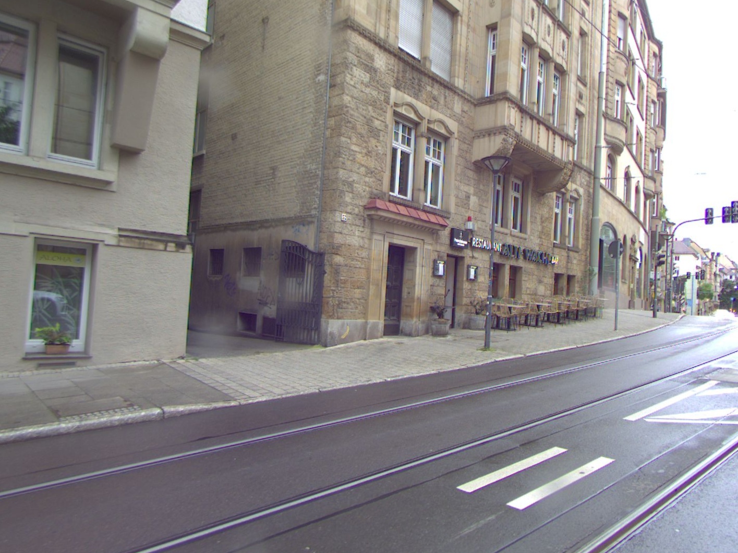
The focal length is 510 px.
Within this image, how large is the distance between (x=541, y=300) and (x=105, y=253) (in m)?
13.7

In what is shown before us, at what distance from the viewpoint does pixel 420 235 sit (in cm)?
1369

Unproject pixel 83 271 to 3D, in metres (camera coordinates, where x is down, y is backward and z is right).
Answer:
(-0.07, -8.26, -4.62)

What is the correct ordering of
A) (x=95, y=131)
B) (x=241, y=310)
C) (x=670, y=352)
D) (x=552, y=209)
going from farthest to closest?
(x=552, y=209)
(x=241, y=310)
(x=670, y=352)
(x=95, y=131)

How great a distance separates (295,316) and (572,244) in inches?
576

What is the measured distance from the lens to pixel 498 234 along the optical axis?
17.1 meters

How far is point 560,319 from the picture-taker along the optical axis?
59.3 ft

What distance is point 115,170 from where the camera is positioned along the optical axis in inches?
324

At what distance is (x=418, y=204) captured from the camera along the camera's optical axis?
13622 mm

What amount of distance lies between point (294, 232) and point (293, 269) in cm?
86

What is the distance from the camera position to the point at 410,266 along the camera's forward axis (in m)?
13.6

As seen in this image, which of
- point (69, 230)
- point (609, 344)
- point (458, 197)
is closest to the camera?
point (69, 230)

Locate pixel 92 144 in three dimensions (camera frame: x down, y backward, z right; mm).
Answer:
(-2069, -8285, -4517)

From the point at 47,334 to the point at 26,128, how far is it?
2.95 meters

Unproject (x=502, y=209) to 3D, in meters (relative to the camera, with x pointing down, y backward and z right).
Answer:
(-2.18, -17.46, 4.54)

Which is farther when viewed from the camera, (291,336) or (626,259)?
(626,259)

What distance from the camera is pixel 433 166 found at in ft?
49.4

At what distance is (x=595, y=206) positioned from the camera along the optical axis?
80.2ft

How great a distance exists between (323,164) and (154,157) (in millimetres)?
3952

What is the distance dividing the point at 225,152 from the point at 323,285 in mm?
6185

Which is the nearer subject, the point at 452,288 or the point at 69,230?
the point at 69,230

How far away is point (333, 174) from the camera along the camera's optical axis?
11.4 m

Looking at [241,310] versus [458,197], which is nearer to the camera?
[241,310]
